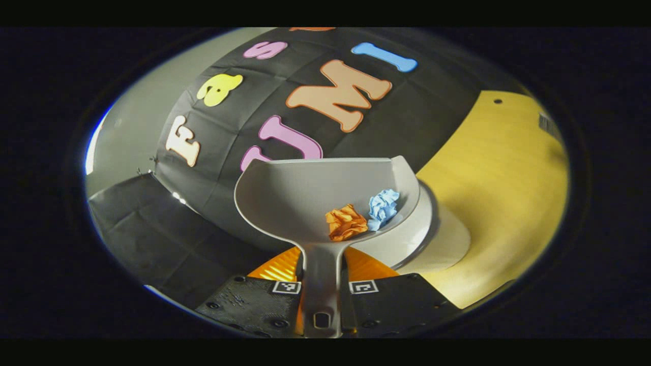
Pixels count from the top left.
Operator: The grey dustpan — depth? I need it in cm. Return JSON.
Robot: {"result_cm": 17.2}
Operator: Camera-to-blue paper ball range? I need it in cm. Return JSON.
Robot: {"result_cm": 15.6}
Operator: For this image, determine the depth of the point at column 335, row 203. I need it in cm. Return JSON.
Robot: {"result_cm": 16.7}
